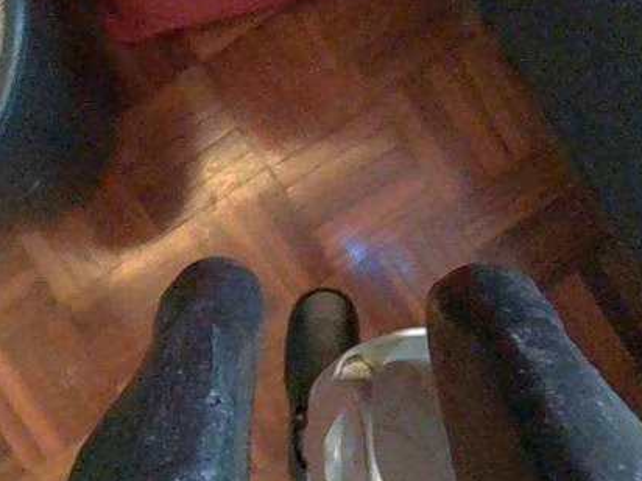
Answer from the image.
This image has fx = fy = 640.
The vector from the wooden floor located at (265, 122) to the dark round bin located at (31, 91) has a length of 11.5 in.
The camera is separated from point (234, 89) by 24.7 in.
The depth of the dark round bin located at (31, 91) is 14.2 in.
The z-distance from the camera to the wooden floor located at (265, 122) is 24.8 in.
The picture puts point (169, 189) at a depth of 24.7 in.
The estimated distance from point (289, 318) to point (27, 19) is 14.7 in.
